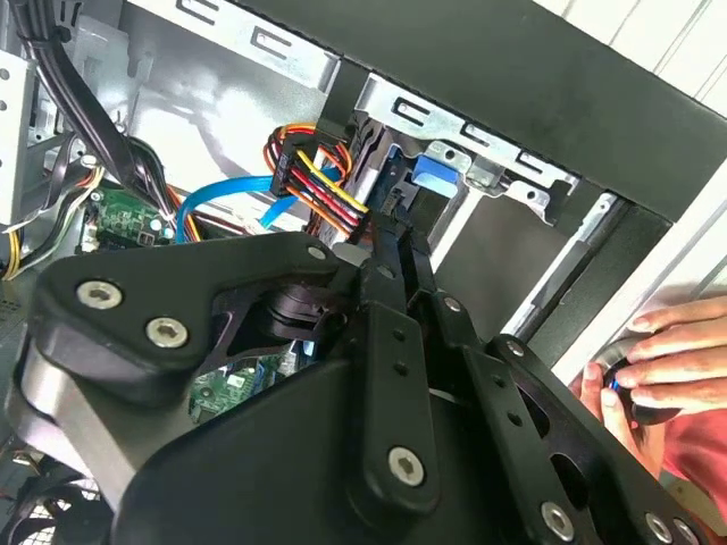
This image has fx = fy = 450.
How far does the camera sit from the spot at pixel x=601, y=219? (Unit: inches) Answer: 6.5 in
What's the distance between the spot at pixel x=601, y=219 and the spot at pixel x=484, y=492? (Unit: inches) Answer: 5.1 in
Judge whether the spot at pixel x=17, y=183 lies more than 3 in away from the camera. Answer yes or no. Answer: yes
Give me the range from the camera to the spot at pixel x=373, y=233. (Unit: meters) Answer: 0.145 m
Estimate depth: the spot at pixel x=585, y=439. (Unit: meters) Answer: 0.094 m
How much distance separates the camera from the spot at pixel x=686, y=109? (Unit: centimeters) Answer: 14.3 cm
